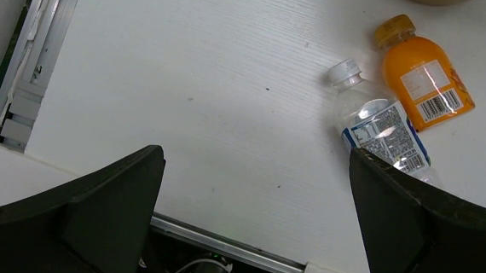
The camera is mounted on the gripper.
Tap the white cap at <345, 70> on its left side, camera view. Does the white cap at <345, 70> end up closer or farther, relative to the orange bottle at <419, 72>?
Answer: Closer.
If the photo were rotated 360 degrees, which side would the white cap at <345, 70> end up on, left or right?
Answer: Right.
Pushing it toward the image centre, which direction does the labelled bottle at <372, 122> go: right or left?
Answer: Left.
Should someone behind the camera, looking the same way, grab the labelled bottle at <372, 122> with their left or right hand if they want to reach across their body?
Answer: Left.
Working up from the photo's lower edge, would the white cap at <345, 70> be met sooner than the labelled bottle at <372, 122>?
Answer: No.
